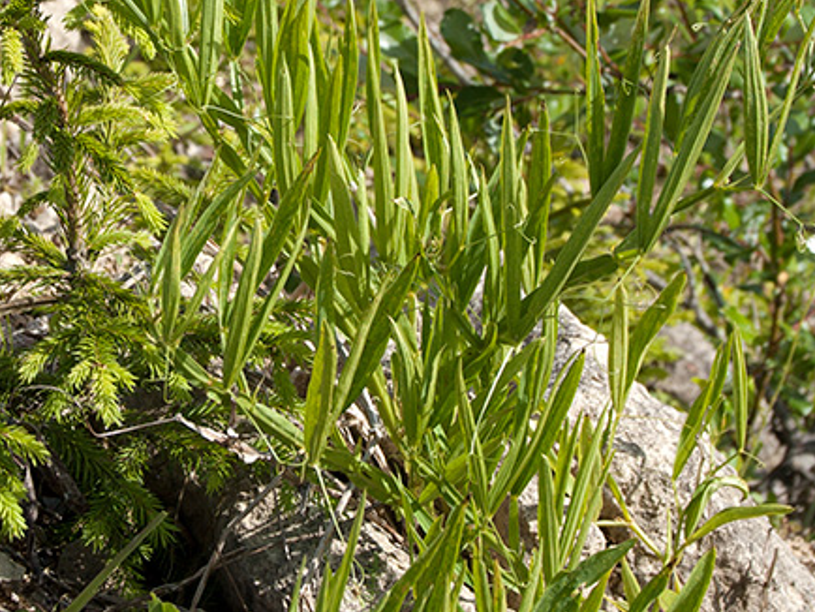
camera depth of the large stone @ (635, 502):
128 cm.
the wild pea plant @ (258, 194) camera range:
115 cm.
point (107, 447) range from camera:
115 cm.
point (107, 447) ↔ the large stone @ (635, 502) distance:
35 cm.
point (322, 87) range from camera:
105 cm.
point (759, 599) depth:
123 cm.
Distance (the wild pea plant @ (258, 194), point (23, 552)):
25 cm.
